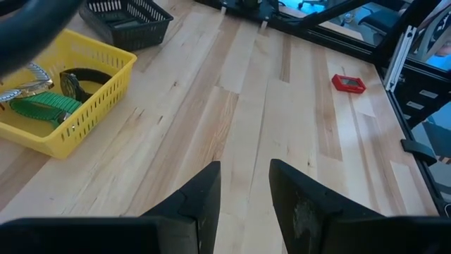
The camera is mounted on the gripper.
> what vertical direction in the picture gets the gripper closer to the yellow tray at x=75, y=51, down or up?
Up.
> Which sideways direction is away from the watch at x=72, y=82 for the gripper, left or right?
Right.
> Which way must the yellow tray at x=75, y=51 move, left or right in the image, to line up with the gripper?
Right.
